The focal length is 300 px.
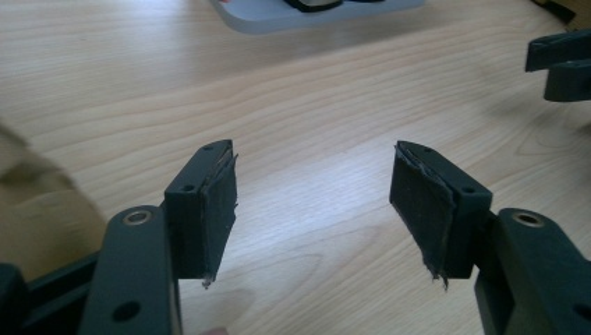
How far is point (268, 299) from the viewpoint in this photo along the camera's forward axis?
143 millimetres

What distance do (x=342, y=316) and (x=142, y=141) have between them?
14.6 cm

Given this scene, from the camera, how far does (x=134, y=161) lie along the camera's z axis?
0.558 ft

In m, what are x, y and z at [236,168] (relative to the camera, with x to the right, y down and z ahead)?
(-0.035, 0.000, 0.179)

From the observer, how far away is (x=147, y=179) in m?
0.165

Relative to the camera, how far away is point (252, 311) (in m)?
0.139

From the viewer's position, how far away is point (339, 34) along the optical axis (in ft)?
0.899

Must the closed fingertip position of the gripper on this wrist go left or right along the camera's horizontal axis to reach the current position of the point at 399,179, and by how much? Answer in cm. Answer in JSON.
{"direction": "right", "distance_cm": 2.6}

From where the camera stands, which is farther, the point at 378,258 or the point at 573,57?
the point at 573,57

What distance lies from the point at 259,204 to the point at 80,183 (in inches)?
3.73

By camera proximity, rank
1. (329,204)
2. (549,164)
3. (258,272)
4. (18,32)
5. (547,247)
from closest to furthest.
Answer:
(547,247), (258,272), (329,204), (18,32), (549,164)

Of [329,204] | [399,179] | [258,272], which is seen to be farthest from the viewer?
[329,204]

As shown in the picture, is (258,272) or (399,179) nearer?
(399,179)

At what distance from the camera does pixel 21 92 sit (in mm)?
181

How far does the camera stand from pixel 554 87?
7.42 inches

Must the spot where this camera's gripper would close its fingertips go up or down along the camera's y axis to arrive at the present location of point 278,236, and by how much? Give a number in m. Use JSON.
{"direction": "down", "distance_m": 0.035}

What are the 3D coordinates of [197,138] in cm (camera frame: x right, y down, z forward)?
(-6.0, -1.8, 18.6)

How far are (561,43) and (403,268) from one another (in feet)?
0.667

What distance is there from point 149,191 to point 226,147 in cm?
8.5

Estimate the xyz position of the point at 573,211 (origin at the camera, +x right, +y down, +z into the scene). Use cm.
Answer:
(19.2, 3.0, 20.7)

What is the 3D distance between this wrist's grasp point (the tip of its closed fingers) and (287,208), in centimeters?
6.5

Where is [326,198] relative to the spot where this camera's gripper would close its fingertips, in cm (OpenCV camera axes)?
(0.9, 1.7, 6.7)

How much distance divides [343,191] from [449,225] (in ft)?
0.352

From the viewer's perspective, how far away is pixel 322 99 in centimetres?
22.3

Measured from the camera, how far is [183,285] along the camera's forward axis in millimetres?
140

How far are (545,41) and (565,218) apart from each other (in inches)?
5.08

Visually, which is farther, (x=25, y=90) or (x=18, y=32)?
(x=18, y=32)
